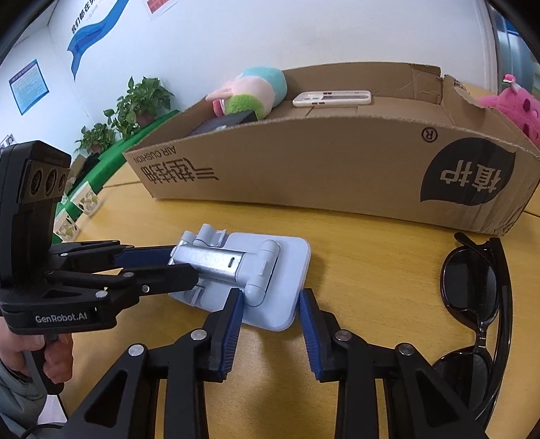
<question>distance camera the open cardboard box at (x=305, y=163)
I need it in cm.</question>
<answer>It's 15.5cm away.</answer>
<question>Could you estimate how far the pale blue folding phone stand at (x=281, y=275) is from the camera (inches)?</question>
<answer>Around 4.8in.</answer>
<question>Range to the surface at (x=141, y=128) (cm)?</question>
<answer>About 108.1cm.</answer>
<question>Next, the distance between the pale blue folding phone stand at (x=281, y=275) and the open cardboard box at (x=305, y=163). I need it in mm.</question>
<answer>The distance is about 83mm.</answer>
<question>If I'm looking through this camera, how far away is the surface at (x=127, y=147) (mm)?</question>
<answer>944mm or so.</answer>
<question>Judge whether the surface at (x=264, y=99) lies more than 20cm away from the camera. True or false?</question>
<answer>true</answer>
